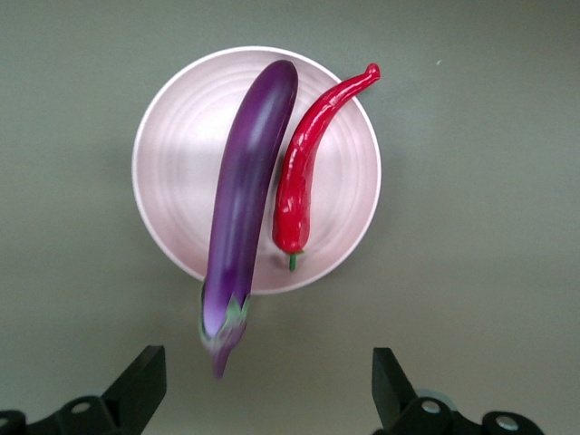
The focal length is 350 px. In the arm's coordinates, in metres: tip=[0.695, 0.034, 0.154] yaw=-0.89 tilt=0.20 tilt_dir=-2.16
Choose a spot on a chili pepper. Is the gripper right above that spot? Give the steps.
Chili pepper: at (291, 231)
Where the gripper would land: (270, 243)
Offset right in the image ≈ 0.018 m
Offset up in the image ≈ 0.016 m
Image right, in the arm's axes = (cos(yaw), sin(yaw)) = (cos(-0.89), sin(-0.89)) = (0.629, -0.777)
Image up, in the arm's axes = (-sin(yaw), cos(yaw)) = (0.777, 0.629)
Move = offset right × image right + offset up × image up = 0.018 × (0.629, -0.777) + 0.016 × (0.777, 0.629) = (0.024, -0.004) m
Target = tip + move = (0.695, 0.034) + (0.024, -0.004) = (0.719, 0.030) m
Length of the move = √(0.024² + (-0.004)²) = 0.024 m
Lined up (within 0.02 m)? 0.024 ≥ 0.02, so no
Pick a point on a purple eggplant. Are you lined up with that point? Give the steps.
Purple eggplant: at (263, 117)
Where the gripper would land: (270, 243)
Offset right in the image ≈ -0.001 m
Offset up in the image ≈ 0.108 m
Image right, in the arm's axes = (cos(yaw), sin(yaw)) = (cos(-0.89), sin(-0.89)) = (0.629, -0.777)
Image up, in the arm's axes = (-sin(yaw), cos(yaw)) = (0.777, 0.629)
Move = offset right × image right + offset up × image up = -0.001 × (0.629, -0.777) + 0.108 × (0.777, 0.629) = (0.083, 0.069) m
Target = tip + move = (0.695, 0.034) + (0.083, 0.069) = (0.778, 0.103) m
Length of the move = √(0.083² + 0.069²) = 0.108 m
Lined up (within 0.02 m)? 0.108 ≥ 0.02, so no
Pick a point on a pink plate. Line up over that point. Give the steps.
Pink plate: at (186, 122)
Where the gripper would land: (270, 243)
Offset right in the image ≈ -0.064 m
Offset up in the image ≈ 0.106 m
Image right, in the arm's axes = (cos(yaw), sin(yaw)) = (cos(-0.89), sin(-0.89)) = (0.629, -0.777)
Image up, in the arm's axes = (-sin(yaw), cos(yaw)) = (0.777, 0.629)
Move = offset right × image right + offset up × image up = -0.064 × (0.629, -0.777) + 0.106 × (0.777, 0.629) = (0.042, 0.116) m
Target = tip + move = (0.695, 0.034) + (0.042, 0.116) = (0.737, 0.150) m
Length of the move = √(0.042² + 0.116²) = 0.123 m
Lined up to begin with (within 0.02 m)? 0.123 ≥ 0.02, so no
